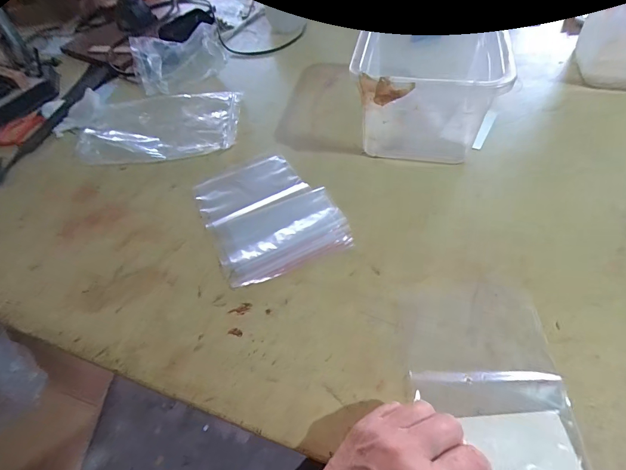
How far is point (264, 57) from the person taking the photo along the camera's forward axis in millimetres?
743

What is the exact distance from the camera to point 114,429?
3.309 ft

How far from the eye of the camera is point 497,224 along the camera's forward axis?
426 mm

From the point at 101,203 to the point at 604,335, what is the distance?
61.5cm

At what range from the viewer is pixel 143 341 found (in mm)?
375

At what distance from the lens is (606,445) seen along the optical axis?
0.287 m

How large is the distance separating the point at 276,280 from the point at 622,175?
0.438 meters

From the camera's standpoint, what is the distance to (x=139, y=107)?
2.122 feet

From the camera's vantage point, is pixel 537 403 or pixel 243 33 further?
pixel 243 33

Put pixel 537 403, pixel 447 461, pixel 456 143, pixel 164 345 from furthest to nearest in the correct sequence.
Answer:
pixel 456 143
pixel 164 345
pixel 537 403
pixel 447 461

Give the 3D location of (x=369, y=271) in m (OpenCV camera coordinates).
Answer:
(0.062, 0.040, 0.401)

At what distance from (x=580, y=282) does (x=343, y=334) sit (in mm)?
251

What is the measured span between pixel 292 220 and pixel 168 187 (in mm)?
196

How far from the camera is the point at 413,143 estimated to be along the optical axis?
20.53 inches

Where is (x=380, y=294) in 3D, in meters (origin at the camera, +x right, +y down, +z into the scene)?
(0.071, 0.063, 0.383)

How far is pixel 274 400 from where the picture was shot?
0.323 m

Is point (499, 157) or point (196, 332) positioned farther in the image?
point (499, 157)

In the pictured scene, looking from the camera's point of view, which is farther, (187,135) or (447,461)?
(187,135)

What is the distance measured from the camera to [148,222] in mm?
478

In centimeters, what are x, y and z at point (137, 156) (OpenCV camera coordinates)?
(-26.9, -12.0, 56.0)

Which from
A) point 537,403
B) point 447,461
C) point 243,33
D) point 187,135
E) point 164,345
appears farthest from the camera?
point 243,33

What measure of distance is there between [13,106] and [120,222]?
427mm

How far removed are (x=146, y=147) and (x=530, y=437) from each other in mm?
585
